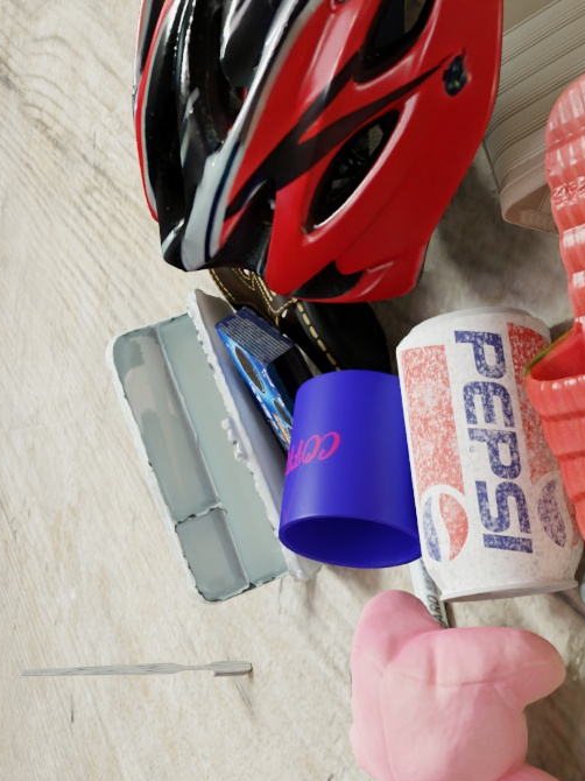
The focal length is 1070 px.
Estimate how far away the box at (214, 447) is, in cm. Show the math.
Edge pixels: (194, 289), (297, 578)
Actual size ≈ 20.7 cm
Apparent size = sqrt((297 - 194)^2 + (578 - 289)^2) = 307 px
Distance from the camera = focal length * actual size / apparent size = 1070 * 20.7 / 307 = 72.1 cm
